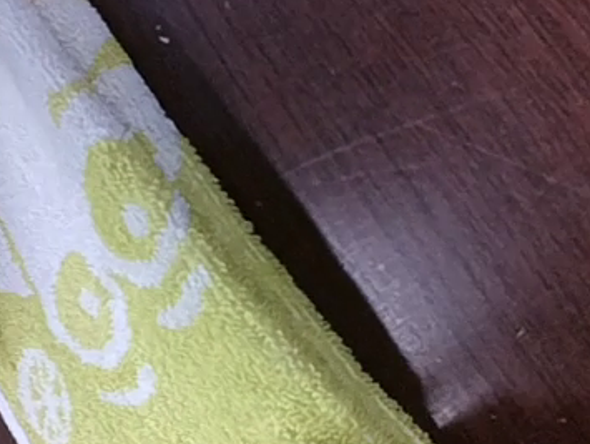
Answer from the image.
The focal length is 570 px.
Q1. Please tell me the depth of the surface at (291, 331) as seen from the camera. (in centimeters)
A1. approximately 9.8cm

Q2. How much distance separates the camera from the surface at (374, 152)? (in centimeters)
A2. approximately 9.2cm

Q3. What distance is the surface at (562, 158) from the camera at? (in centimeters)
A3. approximately 7.5cm

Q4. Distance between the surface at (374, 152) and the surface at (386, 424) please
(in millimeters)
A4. approximately 47mm

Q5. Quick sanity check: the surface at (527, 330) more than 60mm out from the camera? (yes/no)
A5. yes

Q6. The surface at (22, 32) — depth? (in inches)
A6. approximately 4.6in

